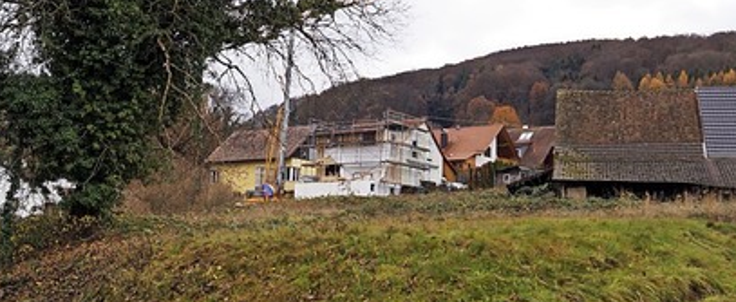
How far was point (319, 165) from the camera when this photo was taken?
6467cm

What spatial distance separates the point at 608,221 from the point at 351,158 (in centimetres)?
5068

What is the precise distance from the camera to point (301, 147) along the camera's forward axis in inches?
2538

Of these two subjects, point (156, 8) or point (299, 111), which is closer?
point (156, 8)

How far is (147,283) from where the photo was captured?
12.4 meters

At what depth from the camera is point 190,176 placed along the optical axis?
32835mm

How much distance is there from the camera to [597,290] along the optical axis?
1069 centimetres

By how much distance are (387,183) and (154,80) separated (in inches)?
1802

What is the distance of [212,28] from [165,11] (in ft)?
3.38

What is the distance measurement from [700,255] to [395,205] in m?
17.3

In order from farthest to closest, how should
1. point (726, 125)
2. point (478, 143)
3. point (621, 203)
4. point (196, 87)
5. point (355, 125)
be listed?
point (478, 143) → point (355, 125) → point (726, 125) → point (621, 203) → point (196, 87)

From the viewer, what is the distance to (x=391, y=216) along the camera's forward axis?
1951 cm

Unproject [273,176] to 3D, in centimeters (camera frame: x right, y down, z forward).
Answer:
(-732, 201, 6061)

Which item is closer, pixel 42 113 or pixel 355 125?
pixel 42 113

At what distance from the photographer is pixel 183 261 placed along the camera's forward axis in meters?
12.8

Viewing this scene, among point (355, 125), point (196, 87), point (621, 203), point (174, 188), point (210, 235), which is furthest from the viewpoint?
point (355, 125)

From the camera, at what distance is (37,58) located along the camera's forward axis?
16.1 m

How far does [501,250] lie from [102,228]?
931 cm

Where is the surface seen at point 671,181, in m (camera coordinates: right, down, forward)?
(14.20, 1.44, 34.09)

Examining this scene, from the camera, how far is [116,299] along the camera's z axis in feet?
40.6

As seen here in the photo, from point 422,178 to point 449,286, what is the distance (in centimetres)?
5695

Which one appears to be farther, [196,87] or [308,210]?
[308,210]

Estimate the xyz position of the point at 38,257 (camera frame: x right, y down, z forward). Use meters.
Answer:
(-6.49, 2.13, 15.73)
